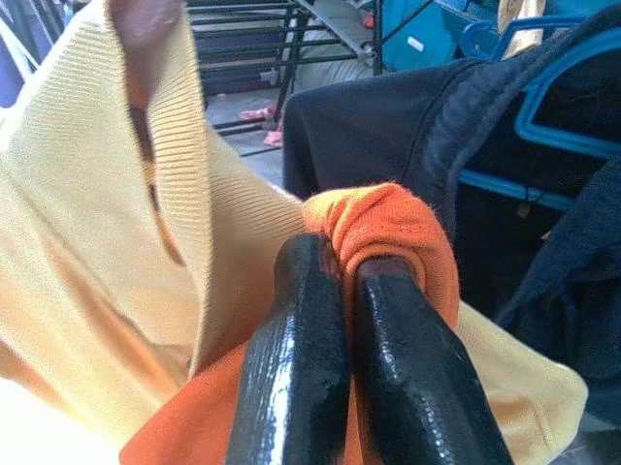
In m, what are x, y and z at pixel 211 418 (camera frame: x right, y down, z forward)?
(-0.025, 0.046, 0.096)

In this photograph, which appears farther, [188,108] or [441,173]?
[441,173]

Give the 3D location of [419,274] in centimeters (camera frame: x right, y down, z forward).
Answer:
(2.2, 0.9, 8.3)

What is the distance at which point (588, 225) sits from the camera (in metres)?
0.227

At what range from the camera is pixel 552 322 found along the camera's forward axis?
28.0cm

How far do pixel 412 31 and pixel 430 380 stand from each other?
2.837 feet

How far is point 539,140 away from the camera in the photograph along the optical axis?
235mm

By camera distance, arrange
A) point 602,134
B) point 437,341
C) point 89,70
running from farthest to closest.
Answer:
point 602,134
point 89,70
point 437,341

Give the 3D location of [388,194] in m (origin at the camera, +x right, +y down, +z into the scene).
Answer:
(0.016, -0.008, 0.085)

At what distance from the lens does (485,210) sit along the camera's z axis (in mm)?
281

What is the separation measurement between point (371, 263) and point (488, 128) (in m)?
0.176

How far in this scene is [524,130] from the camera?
0.235 meters

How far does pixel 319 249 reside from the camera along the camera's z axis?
0.078m

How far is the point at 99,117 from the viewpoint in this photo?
8.8cm

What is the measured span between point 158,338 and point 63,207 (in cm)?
5.3

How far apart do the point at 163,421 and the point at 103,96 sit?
7.9 cm

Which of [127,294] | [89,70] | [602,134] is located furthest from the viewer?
[602,134]

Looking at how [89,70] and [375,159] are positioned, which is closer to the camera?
[89,70]

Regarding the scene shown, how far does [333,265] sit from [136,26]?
62 mm

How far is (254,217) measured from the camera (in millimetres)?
100

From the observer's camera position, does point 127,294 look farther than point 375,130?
No

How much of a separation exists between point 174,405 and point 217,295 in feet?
0.099

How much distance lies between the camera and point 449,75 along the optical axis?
0.764 feet
